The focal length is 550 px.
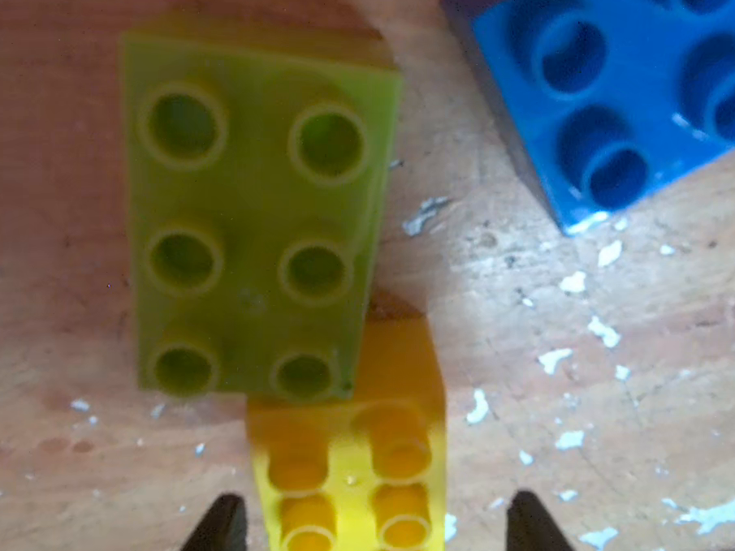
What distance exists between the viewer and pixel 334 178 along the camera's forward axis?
0.063 meters

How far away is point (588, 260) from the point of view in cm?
10.0

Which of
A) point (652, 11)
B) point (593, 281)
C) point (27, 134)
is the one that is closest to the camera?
point (652, 11)

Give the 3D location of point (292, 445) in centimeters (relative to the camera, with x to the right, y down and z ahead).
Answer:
(-1.2, 2.5, 9.0)

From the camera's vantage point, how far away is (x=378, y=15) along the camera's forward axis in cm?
7.5

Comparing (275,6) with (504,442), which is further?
(504,442)

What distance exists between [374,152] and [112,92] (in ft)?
0.137

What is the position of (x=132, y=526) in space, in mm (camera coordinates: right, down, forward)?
(-51, 50, 125)

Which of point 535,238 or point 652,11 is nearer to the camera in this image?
point 652,11

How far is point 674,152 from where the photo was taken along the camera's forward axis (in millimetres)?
68

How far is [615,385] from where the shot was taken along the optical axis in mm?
116

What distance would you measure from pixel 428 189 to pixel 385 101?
29 millimetres

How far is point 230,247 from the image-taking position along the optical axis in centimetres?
6.9

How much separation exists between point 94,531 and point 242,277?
8.6cm

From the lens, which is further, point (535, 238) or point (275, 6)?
point (535, 238)

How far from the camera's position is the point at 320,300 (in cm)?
7.1

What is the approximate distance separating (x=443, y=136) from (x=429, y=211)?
13 millimetres

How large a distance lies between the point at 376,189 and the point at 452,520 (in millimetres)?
93

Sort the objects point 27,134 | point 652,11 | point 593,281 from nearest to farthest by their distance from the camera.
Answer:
point 652,11
point 27,134
point 593,281

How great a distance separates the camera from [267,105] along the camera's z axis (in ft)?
0.201

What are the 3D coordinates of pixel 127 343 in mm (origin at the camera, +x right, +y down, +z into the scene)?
(-43, 11, 101)

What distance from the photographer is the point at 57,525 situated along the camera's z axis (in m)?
0.123

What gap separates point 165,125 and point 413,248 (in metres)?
0.048
